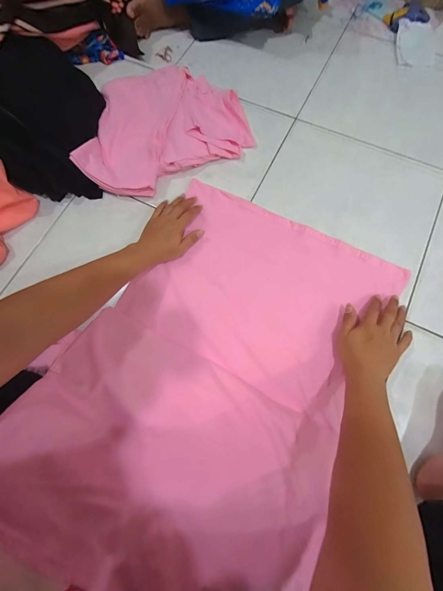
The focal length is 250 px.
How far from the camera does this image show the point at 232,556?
1.282 feet

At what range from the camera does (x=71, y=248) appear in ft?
1.94

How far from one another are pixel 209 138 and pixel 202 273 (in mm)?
336

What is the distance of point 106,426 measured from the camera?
42.8 centimetres

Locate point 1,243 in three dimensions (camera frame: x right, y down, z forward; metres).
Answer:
(-0.501, -0.120, 0.565)

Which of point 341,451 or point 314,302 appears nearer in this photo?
point 341,451

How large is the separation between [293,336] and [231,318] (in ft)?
0.44

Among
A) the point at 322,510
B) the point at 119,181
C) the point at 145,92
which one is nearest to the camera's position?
the point at 322,510

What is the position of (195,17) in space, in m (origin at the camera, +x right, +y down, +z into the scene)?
(-0.080, -0.852, 0.720)

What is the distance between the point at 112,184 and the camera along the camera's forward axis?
565 mm

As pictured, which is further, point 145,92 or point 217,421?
point 145,92

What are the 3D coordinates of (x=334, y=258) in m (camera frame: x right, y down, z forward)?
(0.248, -0.085, 0.554)

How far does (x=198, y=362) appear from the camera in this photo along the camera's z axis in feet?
1.63

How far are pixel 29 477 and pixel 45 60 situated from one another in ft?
2.71

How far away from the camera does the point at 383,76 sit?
70.4 cm

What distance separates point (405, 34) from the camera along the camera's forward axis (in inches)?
28.87

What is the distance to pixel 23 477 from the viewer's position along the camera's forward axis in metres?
0.35

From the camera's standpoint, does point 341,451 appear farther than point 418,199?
No

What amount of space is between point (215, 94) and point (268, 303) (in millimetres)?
566

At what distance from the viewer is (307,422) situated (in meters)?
0.45

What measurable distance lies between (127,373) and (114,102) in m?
0.67

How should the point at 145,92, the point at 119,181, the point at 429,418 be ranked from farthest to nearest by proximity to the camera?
the point at 145,92, the point at 119,181, the point at 429,418

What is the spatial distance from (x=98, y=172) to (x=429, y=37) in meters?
1.07
